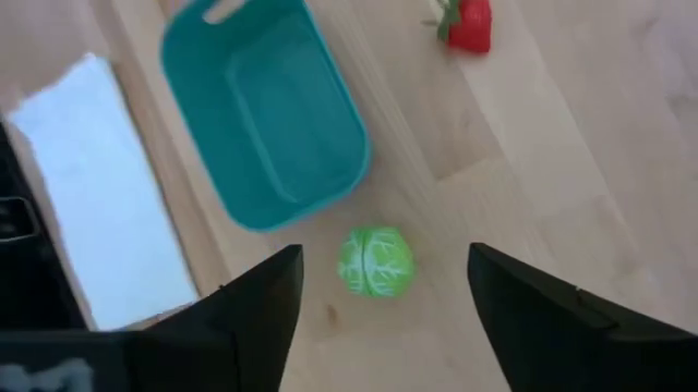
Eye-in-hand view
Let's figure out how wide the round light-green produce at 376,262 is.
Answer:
Close to 2 inches.
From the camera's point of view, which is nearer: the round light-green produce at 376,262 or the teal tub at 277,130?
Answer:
That's the round light-green produce.
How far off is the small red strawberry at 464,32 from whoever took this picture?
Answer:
About 8 inches.
